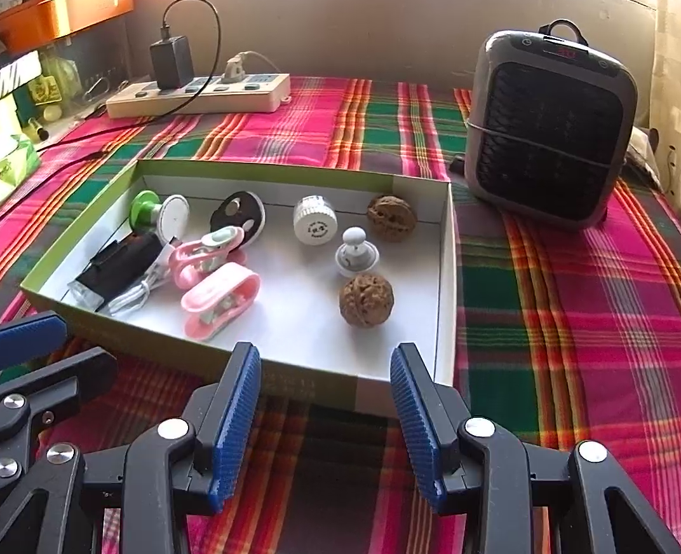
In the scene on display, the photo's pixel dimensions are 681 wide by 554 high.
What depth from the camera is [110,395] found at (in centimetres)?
17.3

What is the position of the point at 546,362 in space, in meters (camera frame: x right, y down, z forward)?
(0.111, 0.047, 0.187)

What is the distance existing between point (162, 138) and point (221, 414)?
1.265 feet

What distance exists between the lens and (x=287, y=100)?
431 millimetres

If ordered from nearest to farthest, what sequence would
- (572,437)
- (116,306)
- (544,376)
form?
(572,437), (544,376), (116,306)

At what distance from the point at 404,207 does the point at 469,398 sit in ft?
0.39

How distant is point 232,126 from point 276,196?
169 mm

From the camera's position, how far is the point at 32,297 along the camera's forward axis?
17.8 centimetres

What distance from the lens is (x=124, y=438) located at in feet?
0.52

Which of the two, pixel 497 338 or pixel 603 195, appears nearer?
pixel 497 338

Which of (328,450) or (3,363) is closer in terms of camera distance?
(3,363)

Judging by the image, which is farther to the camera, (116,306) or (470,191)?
(470,191)

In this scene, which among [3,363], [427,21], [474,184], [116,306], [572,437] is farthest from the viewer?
[427,21]

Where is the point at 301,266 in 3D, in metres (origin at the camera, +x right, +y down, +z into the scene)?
(-0.024, -0.006, 0.236)

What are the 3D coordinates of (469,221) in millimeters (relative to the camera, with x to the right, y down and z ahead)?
(93, -39, 269)

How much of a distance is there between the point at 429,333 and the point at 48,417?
6.94 inches

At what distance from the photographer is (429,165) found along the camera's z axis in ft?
1.06

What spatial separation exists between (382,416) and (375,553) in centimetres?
6.3

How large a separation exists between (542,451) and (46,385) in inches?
5.67

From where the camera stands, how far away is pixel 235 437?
8.6 centimetres

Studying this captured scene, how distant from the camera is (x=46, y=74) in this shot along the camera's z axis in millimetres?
433

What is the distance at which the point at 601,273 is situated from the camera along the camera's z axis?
23.3 cm

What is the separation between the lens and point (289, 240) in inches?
9.93
